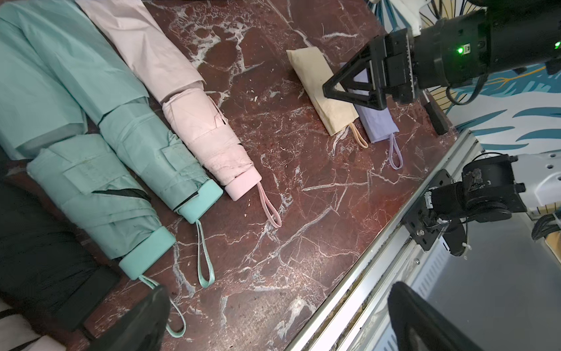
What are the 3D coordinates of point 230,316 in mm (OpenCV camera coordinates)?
(-62, 163, 284)

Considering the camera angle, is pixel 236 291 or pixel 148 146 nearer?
pixel 148 146

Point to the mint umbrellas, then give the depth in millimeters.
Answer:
(155, 160), 261 millimeters

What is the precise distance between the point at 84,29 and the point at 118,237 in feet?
0.860

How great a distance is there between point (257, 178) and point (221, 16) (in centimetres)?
31.2

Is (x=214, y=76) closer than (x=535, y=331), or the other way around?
(x=214, y=76)

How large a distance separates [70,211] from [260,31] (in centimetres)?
41.2

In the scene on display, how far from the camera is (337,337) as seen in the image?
32.9 cm

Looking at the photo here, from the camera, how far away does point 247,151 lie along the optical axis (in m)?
0.355

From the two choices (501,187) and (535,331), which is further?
(535,331)

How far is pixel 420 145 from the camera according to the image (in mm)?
533

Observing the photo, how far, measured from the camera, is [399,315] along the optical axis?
9.0cm

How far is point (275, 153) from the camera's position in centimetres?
37.4

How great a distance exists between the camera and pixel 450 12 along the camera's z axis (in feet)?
1.788

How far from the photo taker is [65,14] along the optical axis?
28.0 centimetres

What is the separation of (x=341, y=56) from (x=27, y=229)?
57.9 cm

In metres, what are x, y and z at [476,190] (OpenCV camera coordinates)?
(0.326, 0.022, 0.371)

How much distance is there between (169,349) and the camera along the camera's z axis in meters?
0.253
